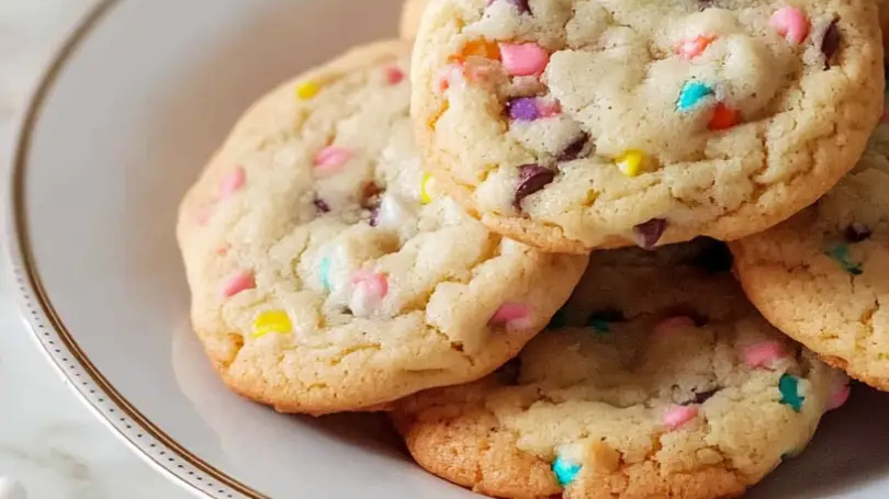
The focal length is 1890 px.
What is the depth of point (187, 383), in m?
0.309
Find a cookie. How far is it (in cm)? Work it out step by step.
Location: (641, 69)
Endpoints: (413, 84), (878, 53)
Size in pixels = √((878 - 413)² + (84 - 53)²) = 466 px
True size ≈ 7.4 cm
Depth = focal length × true size / size in pixels = 1890 × 7.4 / 466 = 30.0 cm
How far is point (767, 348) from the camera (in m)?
0.310
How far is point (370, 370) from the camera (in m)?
0.296
